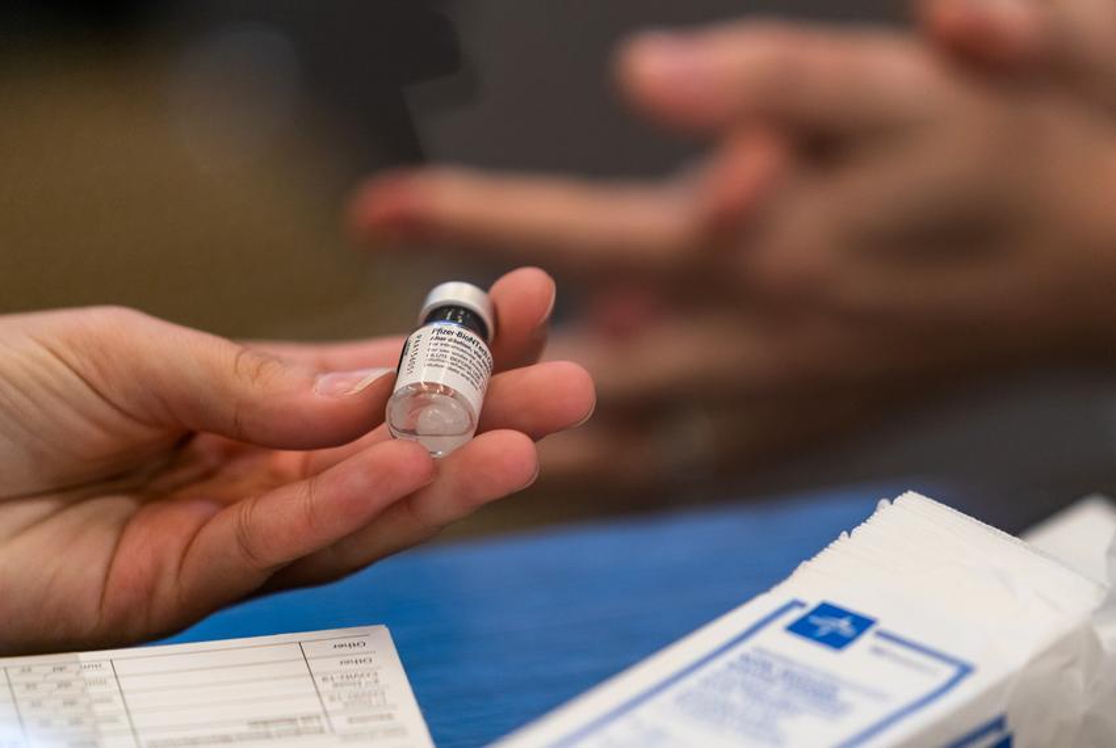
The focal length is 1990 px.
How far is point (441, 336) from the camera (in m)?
0.360
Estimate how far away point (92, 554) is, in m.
0.381
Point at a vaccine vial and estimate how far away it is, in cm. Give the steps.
Pixel: (444, 370)
Opposite edges: (424, 446), (466, 284)
Size in pixels = sqrt((466 - 424)^2 + (446 - 284)^2) = 167 px
Real size: about 3.1 cm
Depth = focal length * real size / size in pixels = 1990 * 3.1 / 167 = 36.9 cm
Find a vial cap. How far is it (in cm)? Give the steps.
Pixel: (461, 301)
Opposite edges: (427, 294), (494, 310)
Size in pixels = sqrt((494 - 427)^2 + (310 - 294)^2) = 69 px
Real size: about 1.3 cm
Depth = focal length * real size / size in pixels = 1990 * 1.3 / 69 = 37.5 cm
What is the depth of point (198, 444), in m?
0.414
